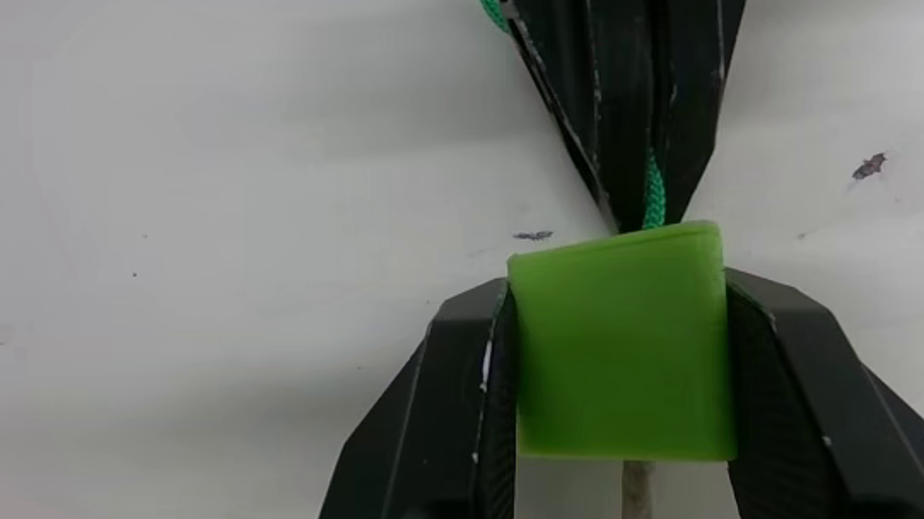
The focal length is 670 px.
From the image, the width of the light green block is estimated at 1.0 inches.
